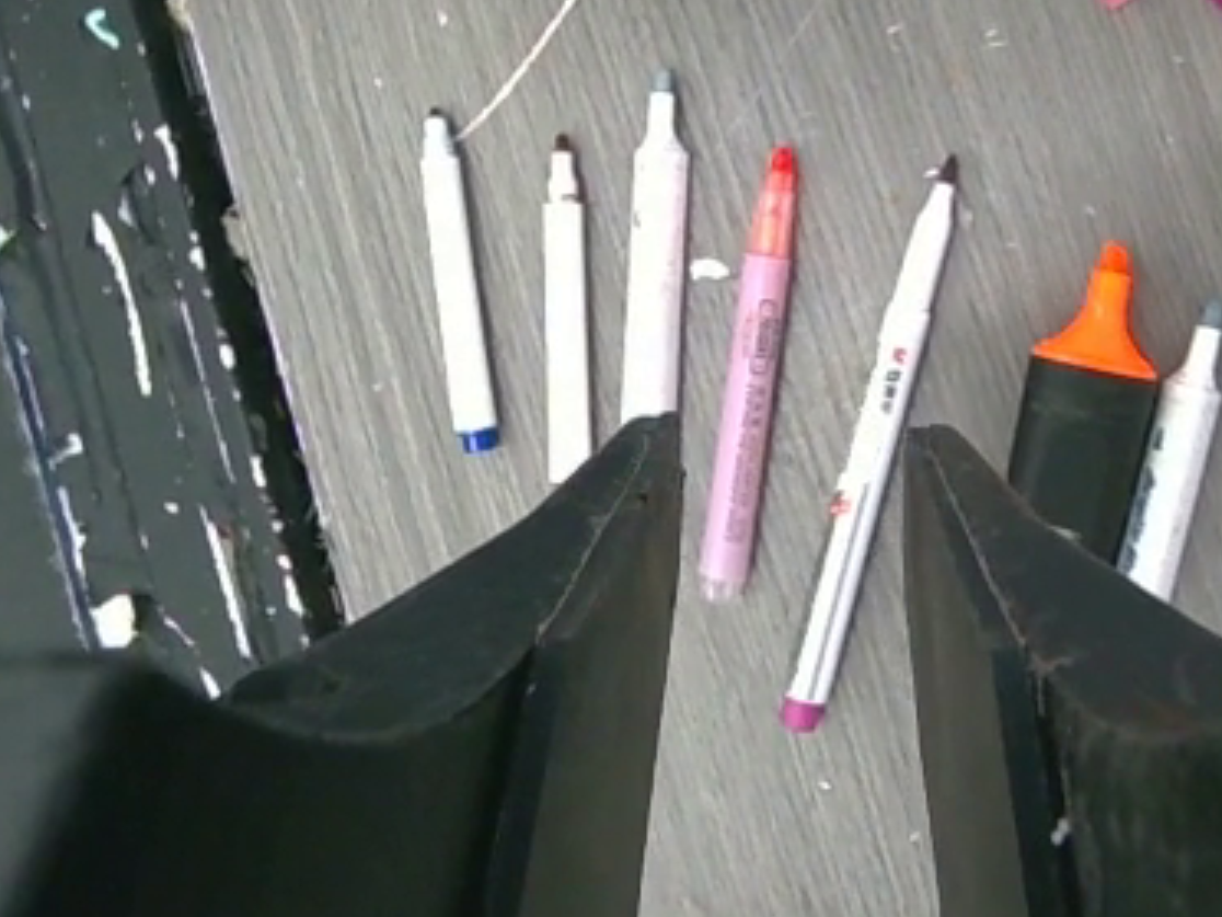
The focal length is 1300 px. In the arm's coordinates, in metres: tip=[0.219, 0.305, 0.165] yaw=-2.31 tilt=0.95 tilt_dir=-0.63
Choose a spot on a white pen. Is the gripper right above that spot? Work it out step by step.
White pen: pixel (901, 343)
Where the gripper would land: (898, 413)
Gap right in the image ≈ 0.002 m
Gap up in the image ≈ 0.015 m
Image right, in the arm's axes = (cos(yaw), sin(yaw)) = (cos(-2.31), sin(-2.31)) = (-0.674, -0.739)
Image up, in the arm's axes = (-sin(yaw), cos(yaw)) = (0.739, -0.674)
Move = gap right * image right + gap up * image up = 0.002 * (-0.674, -0.739) + 0.015 * (0.739, -0.674) = (0.010, -0.012) m
New position = tip + move = (0.219, 0.305) + (0.010, -0.012) = (0.229, 0.293) m
Distance to move = sqrt(0.010^2 + (-0.012)^2) = 0.016 m
Lined up (within 0.02 m)? 0.016 < 0.02, so yes
